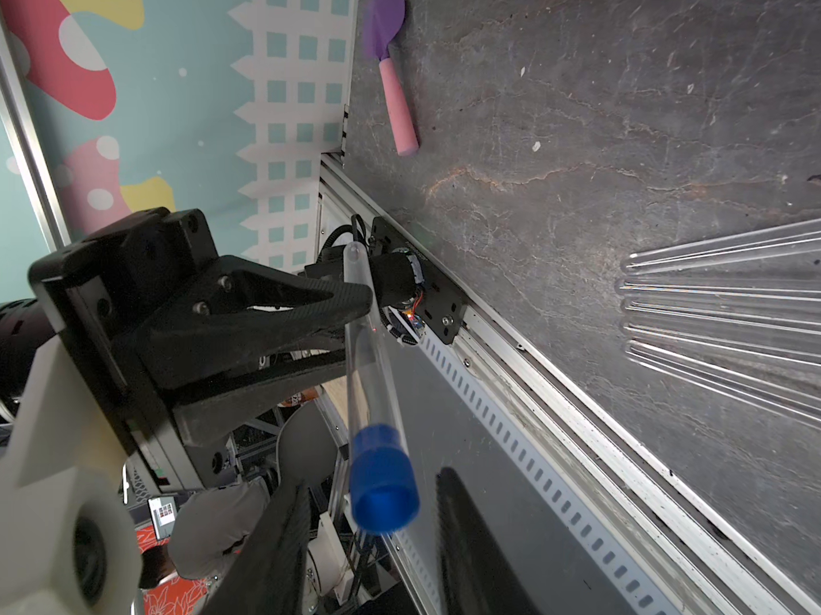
The blue stopper width?

1.4 cm

Where along the depth axis is the blue stopper, counting from the camera?

8.4 cm

